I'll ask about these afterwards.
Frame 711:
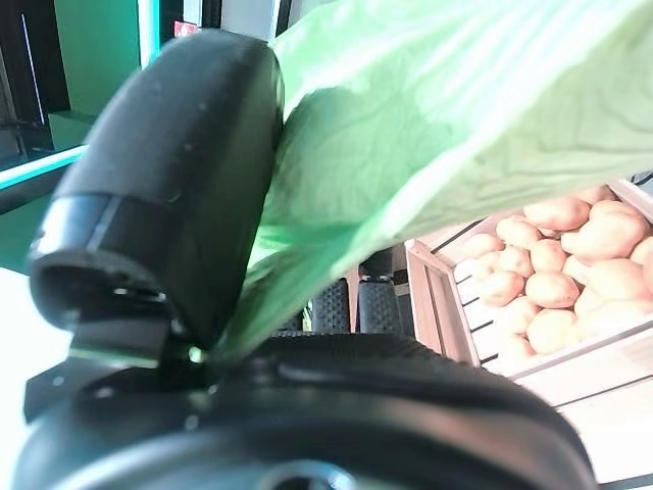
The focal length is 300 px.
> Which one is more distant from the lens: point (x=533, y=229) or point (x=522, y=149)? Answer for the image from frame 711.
Point (x=533, y=229).
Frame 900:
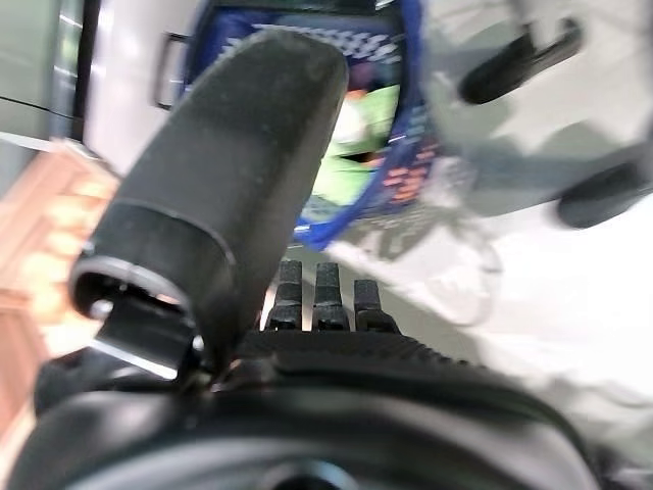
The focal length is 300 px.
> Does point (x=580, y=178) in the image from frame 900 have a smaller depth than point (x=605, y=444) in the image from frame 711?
No.
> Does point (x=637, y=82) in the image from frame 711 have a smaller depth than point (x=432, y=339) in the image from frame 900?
Yes.
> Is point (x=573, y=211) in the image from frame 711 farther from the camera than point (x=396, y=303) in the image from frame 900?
No.
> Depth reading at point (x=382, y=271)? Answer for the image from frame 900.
Approximately 70.3 cm.
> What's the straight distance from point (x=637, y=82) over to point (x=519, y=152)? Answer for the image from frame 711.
Approximately 3.2 cm.
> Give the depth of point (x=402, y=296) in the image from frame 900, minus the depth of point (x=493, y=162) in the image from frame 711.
59.7 cm.
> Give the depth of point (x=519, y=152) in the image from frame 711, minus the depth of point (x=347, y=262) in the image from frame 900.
-67.8 cm.
